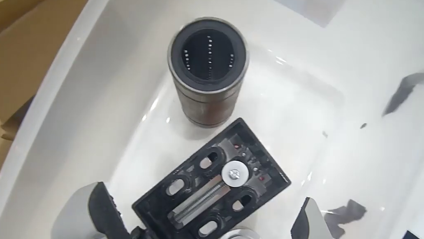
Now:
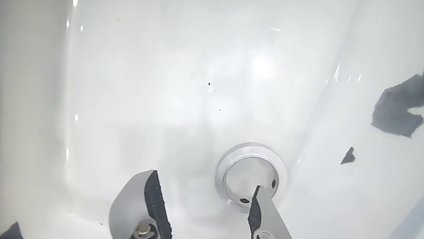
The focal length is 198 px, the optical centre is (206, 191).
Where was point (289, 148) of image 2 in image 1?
[270, 234]
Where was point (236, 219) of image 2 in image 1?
out of view
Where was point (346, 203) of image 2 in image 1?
out of view
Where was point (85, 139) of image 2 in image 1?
[121, 198]
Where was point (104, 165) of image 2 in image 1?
[127, 221]
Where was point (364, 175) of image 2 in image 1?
out of view
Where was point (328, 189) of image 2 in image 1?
out of view
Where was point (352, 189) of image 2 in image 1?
out of view
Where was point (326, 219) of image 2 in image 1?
out of view
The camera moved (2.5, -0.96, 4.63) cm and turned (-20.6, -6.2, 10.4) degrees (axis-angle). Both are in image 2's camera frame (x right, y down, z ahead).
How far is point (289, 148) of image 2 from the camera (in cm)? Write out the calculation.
Same point in image 1: (270, 234)
Lens distortion: small
With the camera's turn undone = (270, 234) rotated by (20.6, 6.2, -10.4) degrees = (295, 148)
Parallax in x = 295 − 289 = 6 px, too small to triangulate
Depth by eye ≈ 14.1 cm
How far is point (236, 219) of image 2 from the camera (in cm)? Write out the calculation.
Same point in image 1: out of view, so can't triangulate
Depth by eye ≈ 16.6 cm
